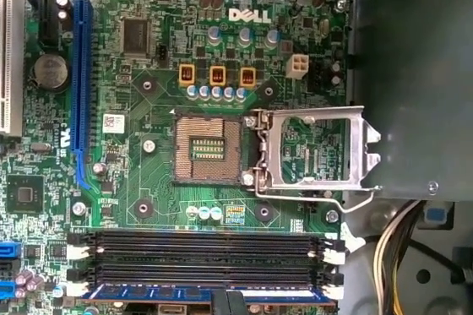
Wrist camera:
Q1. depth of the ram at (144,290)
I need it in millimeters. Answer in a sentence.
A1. The estimated depth of the ram at (144,290) from the camera is 190mm.

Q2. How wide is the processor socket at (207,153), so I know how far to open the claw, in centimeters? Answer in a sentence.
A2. From the image, the width of the processor socket at (207,153) is estimated at 3.9cm.

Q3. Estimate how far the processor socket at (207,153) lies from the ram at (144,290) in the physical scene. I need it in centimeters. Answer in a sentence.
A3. The processor socket at (207,153) lies at a distance from the ram at (144,290) of about 8.9cm.

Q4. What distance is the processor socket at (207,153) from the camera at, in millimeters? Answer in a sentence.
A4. The depth of the processor socket at (207,153) is 205mm.

